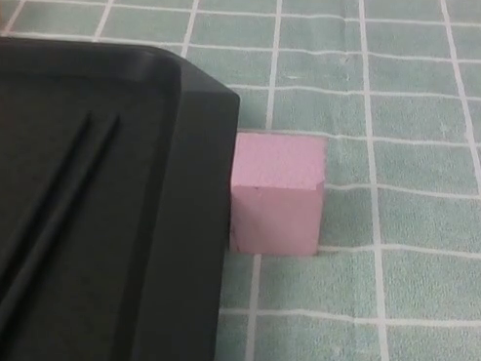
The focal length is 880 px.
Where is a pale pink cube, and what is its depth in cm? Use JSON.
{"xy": [275, 195], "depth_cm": 33.2}
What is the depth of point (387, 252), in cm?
35.2
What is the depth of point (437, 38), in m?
0.491
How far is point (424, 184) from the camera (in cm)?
38.7
